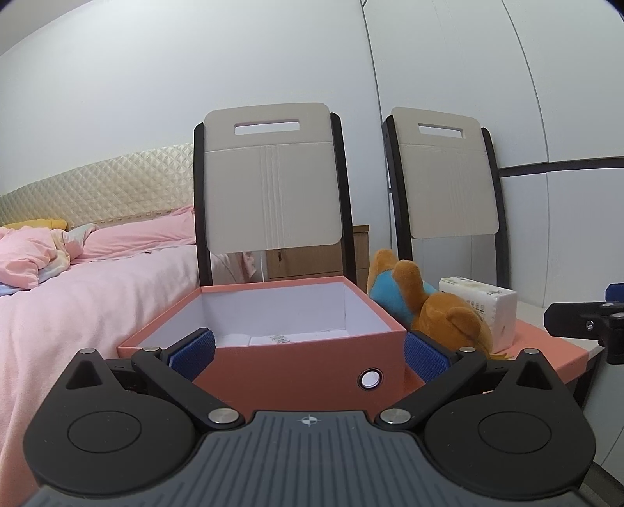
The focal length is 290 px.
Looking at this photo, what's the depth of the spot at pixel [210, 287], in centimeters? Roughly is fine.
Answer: 59 cm
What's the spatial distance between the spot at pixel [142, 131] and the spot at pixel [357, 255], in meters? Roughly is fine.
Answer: 1.34 m
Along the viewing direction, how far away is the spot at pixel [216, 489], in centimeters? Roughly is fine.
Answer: 4 cm
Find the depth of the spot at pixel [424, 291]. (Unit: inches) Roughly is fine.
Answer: 13 in
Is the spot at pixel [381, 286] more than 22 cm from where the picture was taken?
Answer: yes
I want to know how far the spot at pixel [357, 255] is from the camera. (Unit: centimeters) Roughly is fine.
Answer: 114 cm
